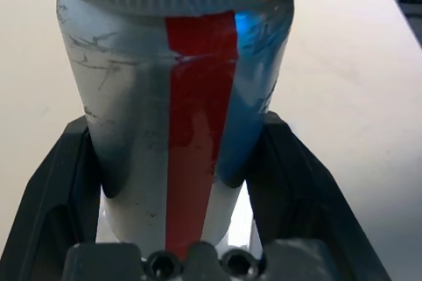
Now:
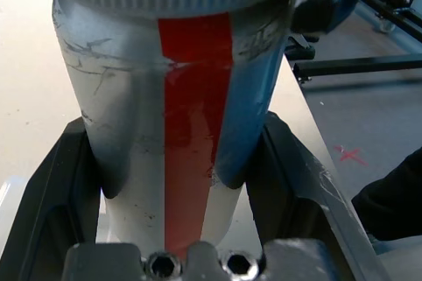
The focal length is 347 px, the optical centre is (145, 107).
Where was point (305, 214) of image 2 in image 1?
on the gripper
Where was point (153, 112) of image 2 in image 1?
moved
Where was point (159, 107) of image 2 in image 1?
moved
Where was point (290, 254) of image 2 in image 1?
on the gripper
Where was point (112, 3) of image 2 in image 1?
on the gripper
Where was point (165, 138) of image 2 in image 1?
moved
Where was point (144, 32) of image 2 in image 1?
moved
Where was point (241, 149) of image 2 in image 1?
on the gripper
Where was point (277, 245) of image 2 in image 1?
on the gripper
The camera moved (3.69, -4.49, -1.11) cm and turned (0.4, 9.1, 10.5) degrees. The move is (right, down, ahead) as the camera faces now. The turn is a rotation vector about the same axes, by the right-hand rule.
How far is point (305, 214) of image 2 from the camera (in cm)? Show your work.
In image 1: it moves with the camera, so can't triangulate
Depth: about 8.8 cm
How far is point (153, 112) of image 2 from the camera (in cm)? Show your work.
In image 1: it moved, so can't triangulate
Depth: about 7.9 cm
